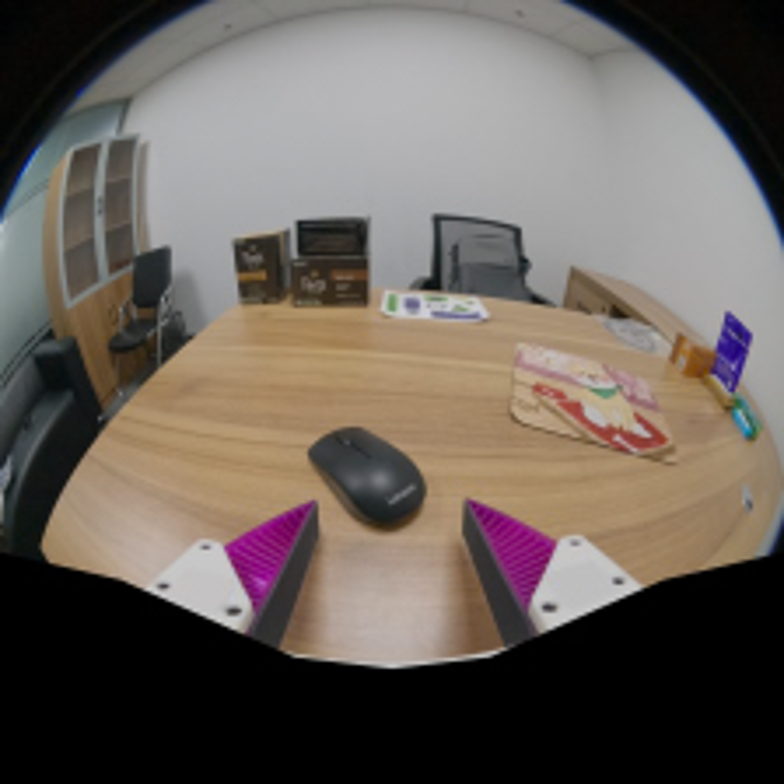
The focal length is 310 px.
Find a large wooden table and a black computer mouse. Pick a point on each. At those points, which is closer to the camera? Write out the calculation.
Large wooden table: at (246, 404), depth ~ 32.2 cm
Black computer mouse: at (365, 474), depth ~ 22.0 cm
Depths: 22.0 < 32.2
Answer: black computer mouse
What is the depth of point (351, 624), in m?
0.150
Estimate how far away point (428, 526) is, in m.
0.215
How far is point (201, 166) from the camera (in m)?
1.221
